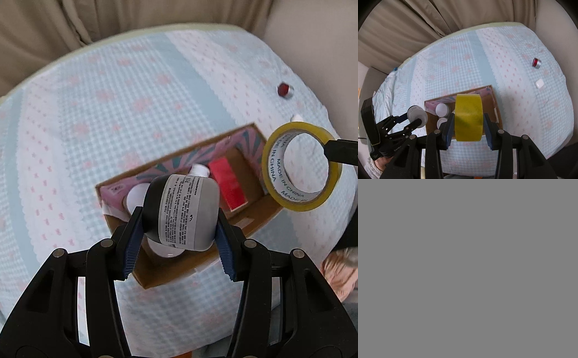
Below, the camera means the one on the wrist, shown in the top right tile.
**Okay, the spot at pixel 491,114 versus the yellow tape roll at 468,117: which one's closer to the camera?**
The yellow tape roll at 468,117.

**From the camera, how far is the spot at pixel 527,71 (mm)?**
Approx. 355 mm.

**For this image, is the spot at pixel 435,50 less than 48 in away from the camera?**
Yep.

